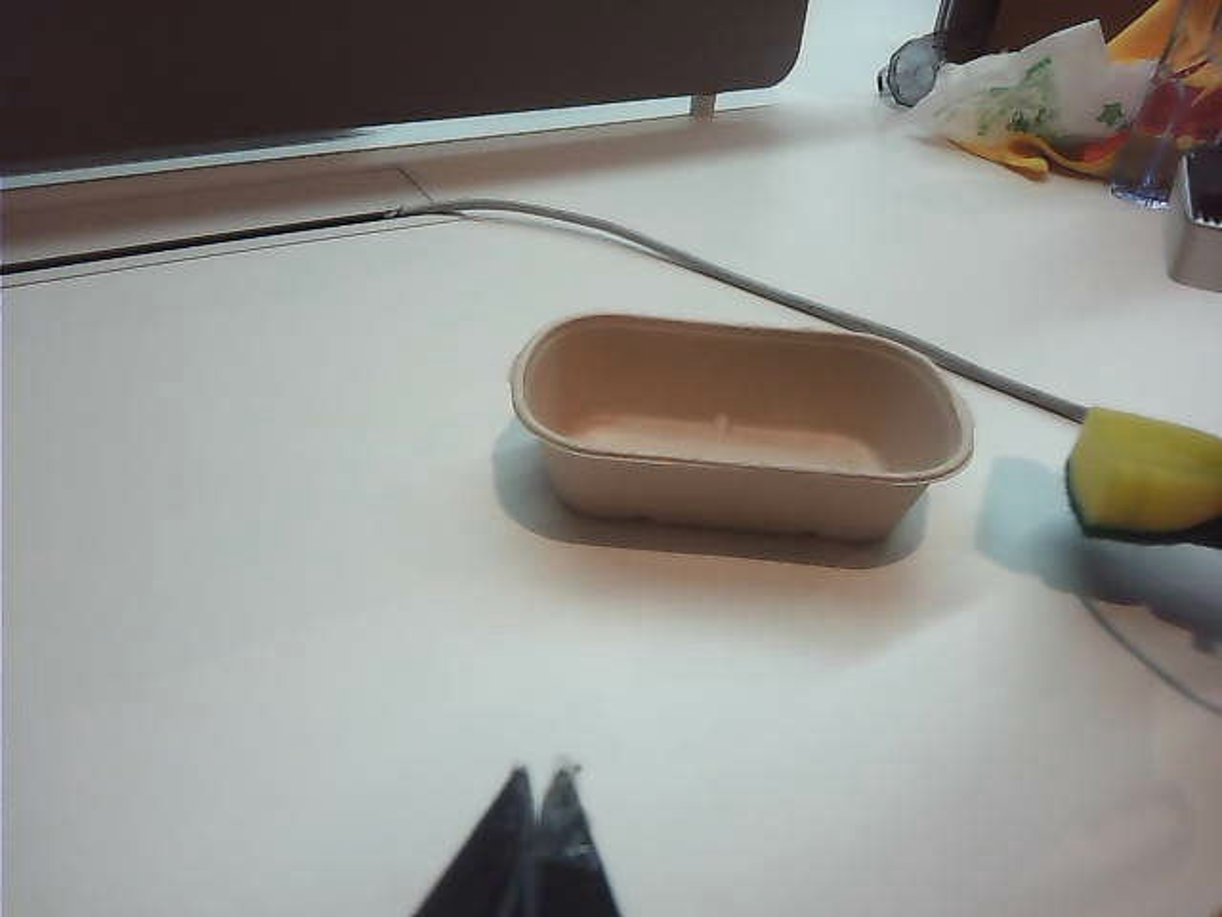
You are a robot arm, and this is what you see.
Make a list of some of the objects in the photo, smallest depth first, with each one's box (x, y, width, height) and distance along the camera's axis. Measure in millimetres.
yellow sponge: [1067, 409, 155, 135]; 319 mm
black monitor: [0, 0, 806, 174]; 551 mm
crumpled plastic bag: [913, 21, 242, 155]; 730 mm

